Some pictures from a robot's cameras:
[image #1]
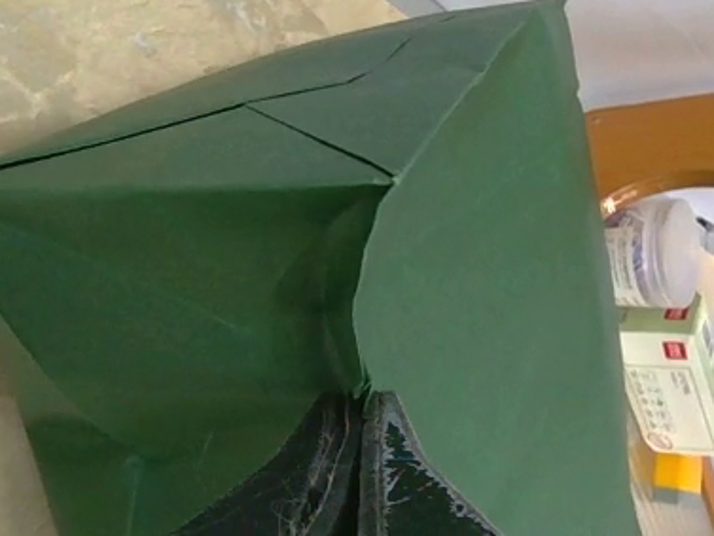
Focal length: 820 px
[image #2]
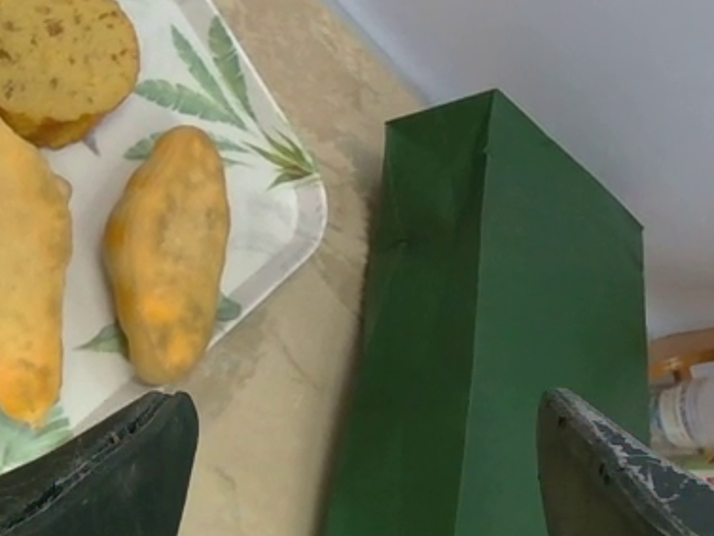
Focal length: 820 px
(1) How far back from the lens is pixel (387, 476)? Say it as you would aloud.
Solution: four hundred thirty-five millimetres
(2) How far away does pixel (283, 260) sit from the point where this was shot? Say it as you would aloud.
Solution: four hundred eighty-eight millimetres
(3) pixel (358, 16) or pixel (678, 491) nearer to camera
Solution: pixel (678, 491)
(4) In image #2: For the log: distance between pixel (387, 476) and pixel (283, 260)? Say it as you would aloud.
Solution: one hundred forty millimetres
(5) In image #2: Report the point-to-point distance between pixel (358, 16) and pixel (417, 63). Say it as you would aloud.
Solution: fifty-eight millimetres
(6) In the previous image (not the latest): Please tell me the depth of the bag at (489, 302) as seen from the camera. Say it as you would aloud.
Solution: one hundred eighty-five millimetres
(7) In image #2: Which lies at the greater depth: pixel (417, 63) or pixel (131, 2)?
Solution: pixel (417, 63)
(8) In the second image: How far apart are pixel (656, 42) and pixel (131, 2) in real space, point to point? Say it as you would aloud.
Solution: three hundred twenty-seven millimetres
